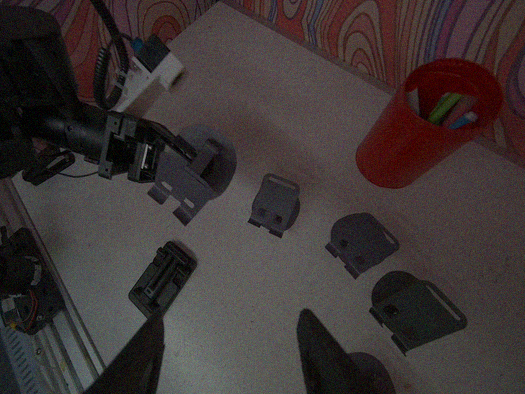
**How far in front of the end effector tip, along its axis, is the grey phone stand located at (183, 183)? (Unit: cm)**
The forward distance from the fingertips along the gripper's axis to the grey phone stand located at (183, 183) is 15.2 centimetres.

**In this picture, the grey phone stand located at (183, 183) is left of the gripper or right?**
Relative to my fingers, the grey phone stand located at (183, 183) is on my left.

